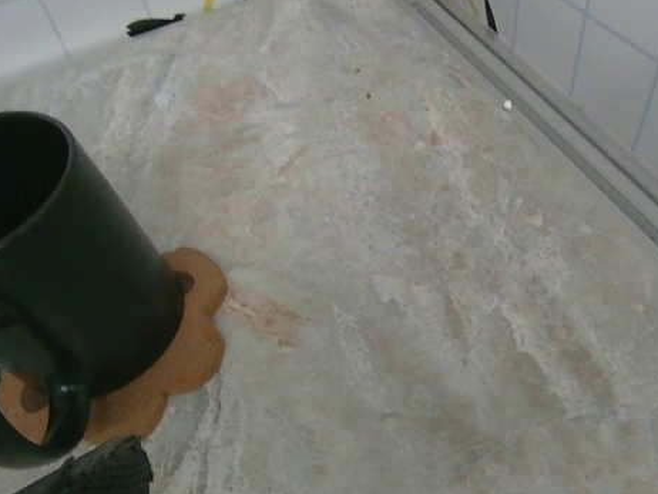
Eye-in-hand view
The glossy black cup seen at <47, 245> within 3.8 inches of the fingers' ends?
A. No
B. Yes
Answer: A. No
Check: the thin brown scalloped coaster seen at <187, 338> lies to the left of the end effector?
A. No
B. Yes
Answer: B. Yes
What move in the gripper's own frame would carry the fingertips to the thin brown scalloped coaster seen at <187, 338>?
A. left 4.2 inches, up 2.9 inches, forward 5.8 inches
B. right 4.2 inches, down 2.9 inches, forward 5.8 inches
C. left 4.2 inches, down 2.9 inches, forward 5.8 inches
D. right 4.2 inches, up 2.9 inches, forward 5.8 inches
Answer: C. left 4.2 inches, down 2.9 inches, forward 5.8 inches
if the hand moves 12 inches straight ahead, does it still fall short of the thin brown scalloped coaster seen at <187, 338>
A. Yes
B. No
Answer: B. No
